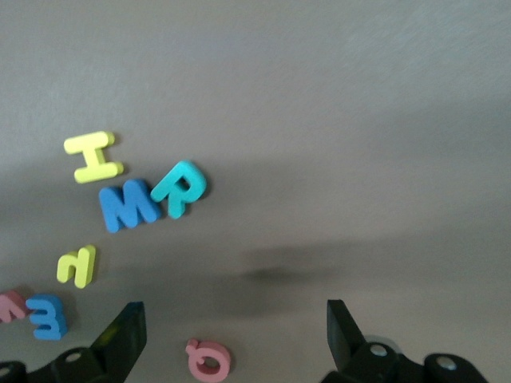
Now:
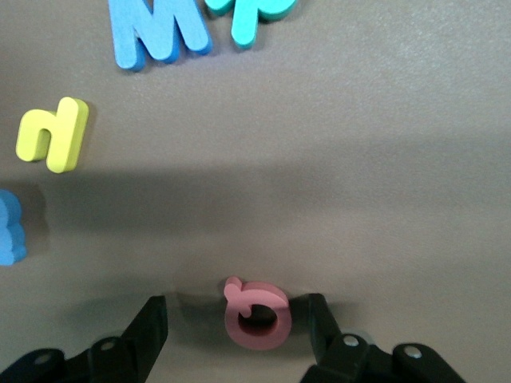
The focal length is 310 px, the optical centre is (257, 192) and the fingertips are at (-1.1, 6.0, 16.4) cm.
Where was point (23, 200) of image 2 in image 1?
[63, 301]
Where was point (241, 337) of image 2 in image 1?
[199, 374]
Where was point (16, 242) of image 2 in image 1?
[61, 326]
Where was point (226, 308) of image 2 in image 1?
[188, 359]
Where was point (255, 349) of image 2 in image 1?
[209, 381]
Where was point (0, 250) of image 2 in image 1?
[52, 331]
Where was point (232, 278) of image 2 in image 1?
[191, 340]
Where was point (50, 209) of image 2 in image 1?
[79, 304]
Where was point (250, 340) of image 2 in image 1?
[205, 376]
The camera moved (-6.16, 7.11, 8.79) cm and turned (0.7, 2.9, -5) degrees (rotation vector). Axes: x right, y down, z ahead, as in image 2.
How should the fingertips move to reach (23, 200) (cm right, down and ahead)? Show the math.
In image 1: (63, 301)
Lens distortion: small
Without the rotation = (63, 301) rotated by (-0.7, -2.9, 5) degrees = (30, 290)
Disparity in y = 290 - 200 = 90 px
Pixels from centre = 290 - 192 = 98 px
Depth = (focal length × move down - pixels from centre × move ahead) / disparity = (310 × 7.11 - 98 × 8.79) / 90 = (2204.1 - 861.42) / 90 = 1342.68 / 90 = 14.9 cm
Right of the camera ≈ -11.4 cm
Down from the camera ≈ 0.4 cm
Offset = (right, down, depth) - fingertips = (-11.4, 0.4, 14.9) - (-1.1, 6.0, 16.4) = (-10.3, -5.6, -1.5) cm
Would closing now pinch that exact spot? no
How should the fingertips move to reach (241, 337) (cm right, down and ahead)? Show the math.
In image 1: (199, 374)
Lens distortion: small
Without the rotation = (199, 374) rotated by (-0.7, -2.9, 5) degrees = (166, 375)
Disparity in x = 166 - 241 = -75 px
Pixels from centre = 166 - 257 = -91 px
Depth = (focal length × move right - pixels from centre × move ahead) / disparity = (310 × (-6.16) - (-91) × 8.79) / (-75) = (-1909.6 - (-799.89)) / (-75) = -1109.71 / (-75) = 14.8 cm
Right of the camera = (x - centre x) × depth / focal length = (241 - 257) × 14.8 / 310 = -0.8 cm
Down from the camera = (y - centre y) × depth / focal length = (337 - 192) × 14.8 / 310 = 6.9 cm
Offset = (right, down, depth) - fingertips = (-0.8, 6.9, 14.8) - (-1.1, 6.0, 16.4) = (0.3, 0.9, -1.6) cm
Would closing now pinch that exact spot? yes
